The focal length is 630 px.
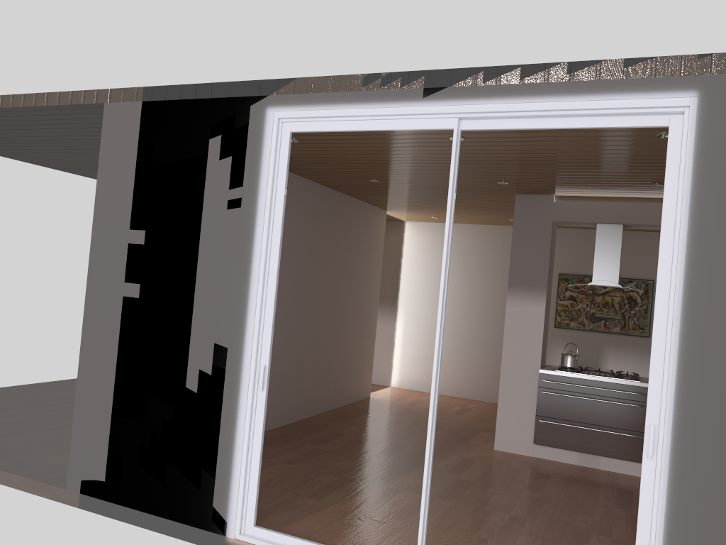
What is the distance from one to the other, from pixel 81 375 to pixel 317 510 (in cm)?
189

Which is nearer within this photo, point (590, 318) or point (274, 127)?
point (274, 127)

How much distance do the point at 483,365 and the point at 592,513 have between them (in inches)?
189

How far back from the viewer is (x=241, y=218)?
3.89 m

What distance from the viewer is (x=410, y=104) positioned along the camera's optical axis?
137 inches

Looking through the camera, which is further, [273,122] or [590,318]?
[590,318]

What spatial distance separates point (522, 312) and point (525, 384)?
2.43ft

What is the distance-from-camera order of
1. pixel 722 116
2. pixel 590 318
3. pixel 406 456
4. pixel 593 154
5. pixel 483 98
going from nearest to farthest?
pixel 722 116
pixel 483 98
pixel 593 154
pixel 406 456
pixel 590 318

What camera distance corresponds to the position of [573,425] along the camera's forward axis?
6204 mm

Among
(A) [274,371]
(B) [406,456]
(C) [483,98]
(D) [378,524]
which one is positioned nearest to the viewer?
(C) [483,98]

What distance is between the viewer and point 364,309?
8610mm

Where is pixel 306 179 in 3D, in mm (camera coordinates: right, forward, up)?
(-618, 6897, 1023)

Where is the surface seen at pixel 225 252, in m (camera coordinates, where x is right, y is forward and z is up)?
(-0.86, 3.93, 0.12)

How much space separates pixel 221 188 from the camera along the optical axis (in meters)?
3.97

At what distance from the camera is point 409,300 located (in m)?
10.2

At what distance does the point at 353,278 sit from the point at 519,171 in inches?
129

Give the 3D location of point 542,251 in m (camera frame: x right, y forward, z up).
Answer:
(1.86, 6.52, 0.22)

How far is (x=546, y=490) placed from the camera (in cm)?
535

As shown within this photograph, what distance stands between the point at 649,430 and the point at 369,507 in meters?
2.26

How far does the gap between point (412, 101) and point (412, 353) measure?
23.0 ft

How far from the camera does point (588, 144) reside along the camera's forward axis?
4.35 meters

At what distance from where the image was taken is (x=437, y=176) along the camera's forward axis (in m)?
6.05

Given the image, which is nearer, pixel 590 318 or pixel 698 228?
pixel 698 228
